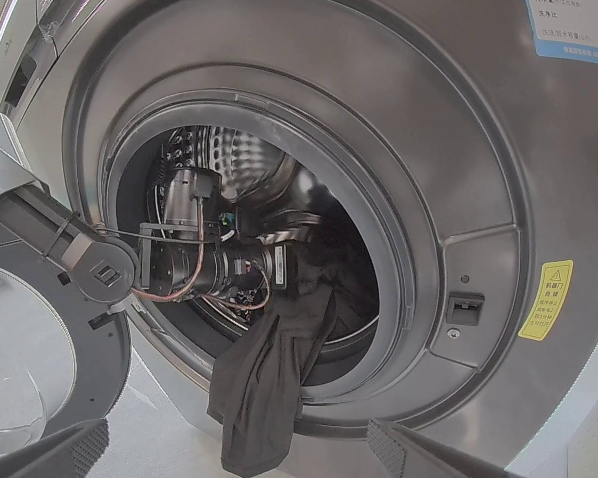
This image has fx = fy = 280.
The actual distance between the spot at (361, 372) and the spot at (450, 229) is close to 14.2 centimetres.
From where the picture was taken, the spot at (469, 372) is about 17.9 centimetres away.
From the lens, the spot at (433, 234) is about 15.4 centimetres away.
Between the spot at (349, 88) and the spot at (305, 155), the object deeper in the scene is the spot at (305, 155).
Taking depth into account, the spot at (226, 311) and the spot at (469, 372) are 31.9 centimetres apart.
From the viewpoint of this photo, the spot at (450, 229) is 14.9 centimetres away.
